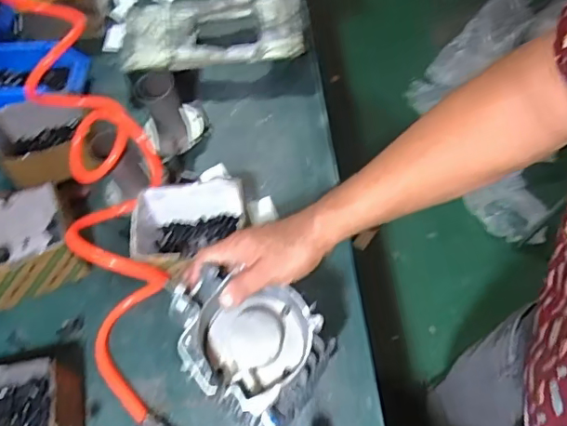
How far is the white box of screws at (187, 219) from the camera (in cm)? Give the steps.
Edges: (130, 230), (246, 213)
True span ≈ 16.2 cm
Span in pixels = √((246 − 130)² + (230 − 213)²) = 117 px
Focal length ≈ 540 px
Distance = focal length × true span ÷ span in pixels = 540 × 16.2 ÷ 117 = 74.8 cm
